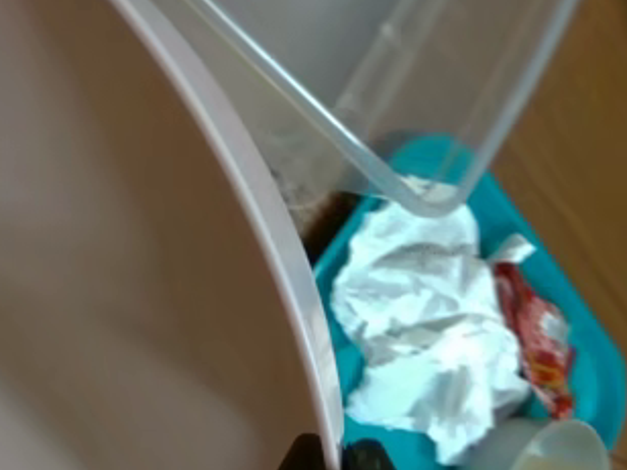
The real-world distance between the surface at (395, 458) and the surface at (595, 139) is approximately 0.27 m.
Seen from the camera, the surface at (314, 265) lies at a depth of 0.32 m.
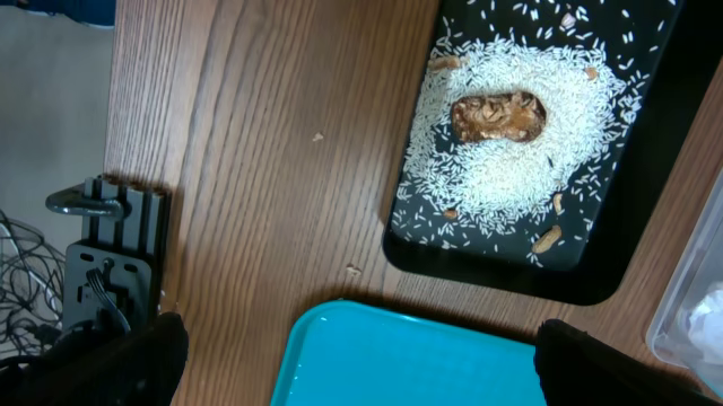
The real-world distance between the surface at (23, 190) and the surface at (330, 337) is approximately 1.22 m.
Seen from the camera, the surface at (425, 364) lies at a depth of 0.34 m.
